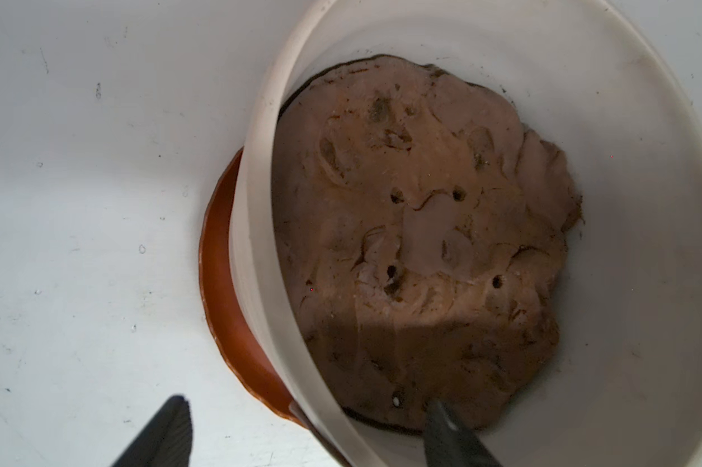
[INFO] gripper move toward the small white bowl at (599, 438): Right: 12 centimetres, then down: 6 centimetres, then forward: 3 centimetres
